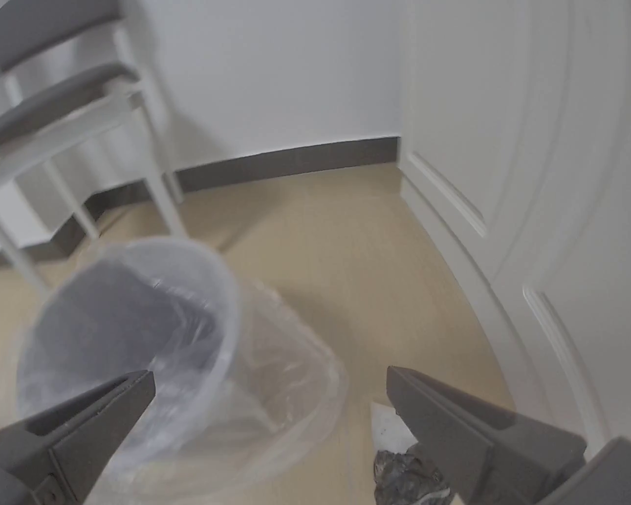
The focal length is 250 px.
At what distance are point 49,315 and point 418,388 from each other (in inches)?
12.70

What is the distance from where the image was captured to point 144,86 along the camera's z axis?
550 mm

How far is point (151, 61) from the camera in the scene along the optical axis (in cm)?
51.0

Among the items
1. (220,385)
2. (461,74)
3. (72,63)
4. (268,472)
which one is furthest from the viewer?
(72,63)

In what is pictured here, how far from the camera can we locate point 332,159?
2.704 ft

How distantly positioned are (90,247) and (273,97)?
776 mm

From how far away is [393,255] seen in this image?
547mm

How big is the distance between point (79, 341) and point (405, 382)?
31.2 cm

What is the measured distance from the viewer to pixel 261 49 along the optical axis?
0.56m

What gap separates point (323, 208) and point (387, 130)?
1.208 ft

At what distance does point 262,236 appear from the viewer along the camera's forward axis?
0.61 metres

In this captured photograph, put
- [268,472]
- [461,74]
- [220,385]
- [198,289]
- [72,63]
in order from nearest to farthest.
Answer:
[220,385], [198,289], [268,472], [461,74], [72,63]

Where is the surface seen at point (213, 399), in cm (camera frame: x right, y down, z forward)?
(-5.8, 8.9, 13.1)

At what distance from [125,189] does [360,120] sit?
860mm

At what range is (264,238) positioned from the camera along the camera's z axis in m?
0.61

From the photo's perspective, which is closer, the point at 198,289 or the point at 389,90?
the point at 198,289

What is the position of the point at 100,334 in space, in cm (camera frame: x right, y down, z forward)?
(-24.2, 9.8, 21.8)

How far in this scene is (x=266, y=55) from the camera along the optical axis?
1.901ft

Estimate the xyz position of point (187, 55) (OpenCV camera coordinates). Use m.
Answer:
(-0.331, -0.550, 0.529)

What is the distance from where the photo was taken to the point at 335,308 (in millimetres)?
460

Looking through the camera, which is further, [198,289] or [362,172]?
[362,172]

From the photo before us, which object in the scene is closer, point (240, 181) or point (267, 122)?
point (267, 122)

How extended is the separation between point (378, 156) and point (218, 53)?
59.6 cm
